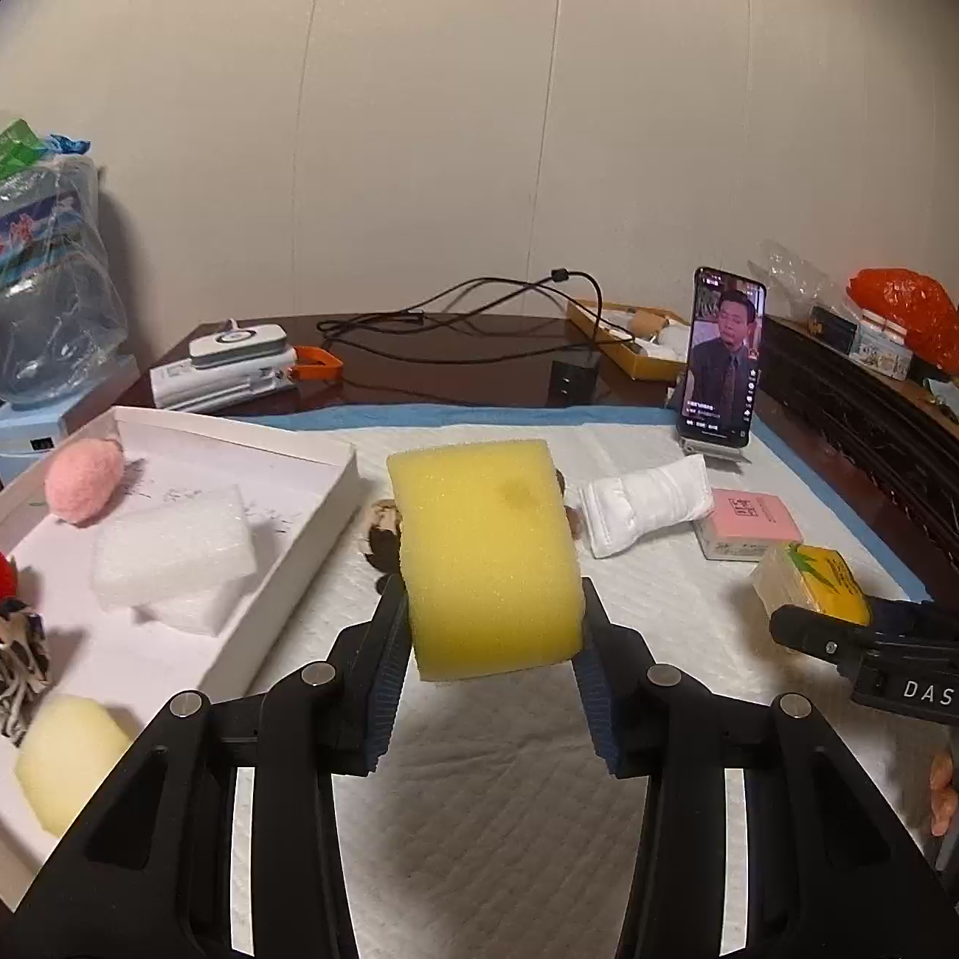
[request] Would the left arm have the shorter reach to the white foam block located at (x=184, y=547), if arms stood at the photo's left and right edges?
[reply] Yes
[request] Does the white foam block located at (x=184, y=547) miss out on being the more distant of it and the yellow sponge from the lens?
[reply] No
[request] Suppose the yellow sponge got nudged directly toward the white foam block located at (x=184, y=547). Would it move to the right or left in the image?
[reply] Left
